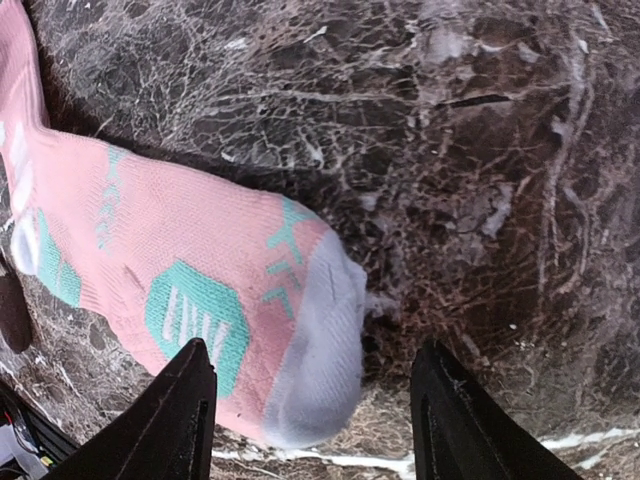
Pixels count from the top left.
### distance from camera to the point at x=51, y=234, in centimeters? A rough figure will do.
roughly 14 cm

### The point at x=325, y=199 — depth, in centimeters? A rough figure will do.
roughly 10 cm

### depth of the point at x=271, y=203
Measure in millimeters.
roughly 95 mm

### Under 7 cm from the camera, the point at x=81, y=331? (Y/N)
N

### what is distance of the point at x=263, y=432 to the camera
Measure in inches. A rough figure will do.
roughly 4 in

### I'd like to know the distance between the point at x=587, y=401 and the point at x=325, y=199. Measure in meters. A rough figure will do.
roughly 0.11 m

